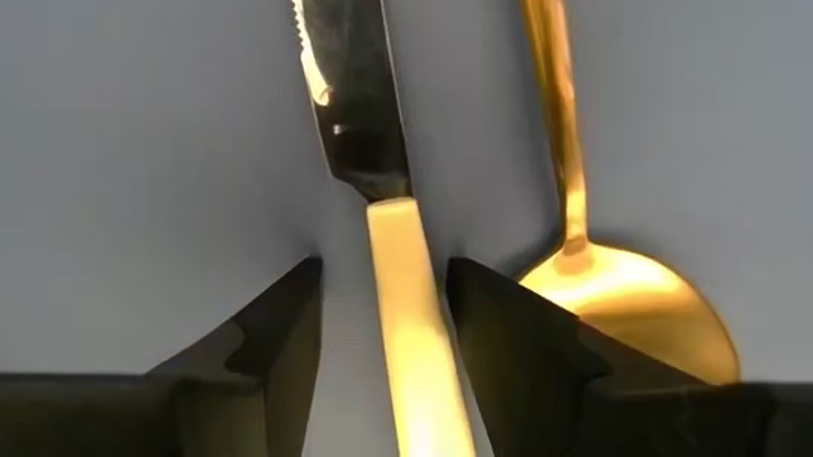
Is my hand nearer to the yellow-handled knife at pixel (375, 203) or to the gold spoon at pixel (577, 219)?
yellow-handled knife
